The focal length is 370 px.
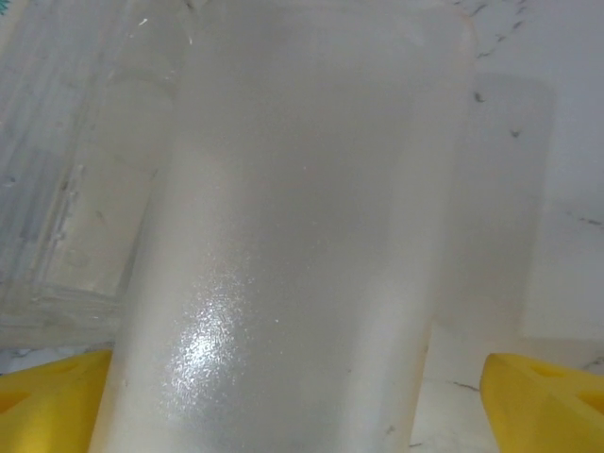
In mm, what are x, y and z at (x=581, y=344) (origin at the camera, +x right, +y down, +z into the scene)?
(72, 30, 95)

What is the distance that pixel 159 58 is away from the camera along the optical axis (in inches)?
5.45

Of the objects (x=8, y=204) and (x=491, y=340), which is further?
(x=8, y=204)

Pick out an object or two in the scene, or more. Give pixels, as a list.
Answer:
- clear bottle (283, 236)

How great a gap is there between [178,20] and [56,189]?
0.261ft

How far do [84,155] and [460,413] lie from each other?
154mm

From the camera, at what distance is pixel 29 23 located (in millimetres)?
157

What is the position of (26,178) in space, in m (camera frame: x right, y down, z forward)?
(-0.109, -0.020, 0.146)

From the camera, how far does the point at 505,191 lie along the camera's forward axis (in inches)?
4.09

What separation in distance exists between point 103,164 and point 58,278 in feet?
0.15

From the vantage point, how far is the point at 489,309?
0.10 meters

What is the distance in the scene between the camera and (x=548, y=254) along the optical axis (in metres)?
0.10

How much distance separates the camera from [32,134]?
0.487 ft

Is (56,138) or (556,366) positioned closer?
(556,366)

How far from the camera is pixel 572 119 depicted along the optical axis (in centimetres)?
10.2

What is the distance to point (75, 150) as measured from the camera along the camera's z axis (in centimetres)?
14.2

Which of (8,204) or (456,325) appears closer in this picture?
(456,325)
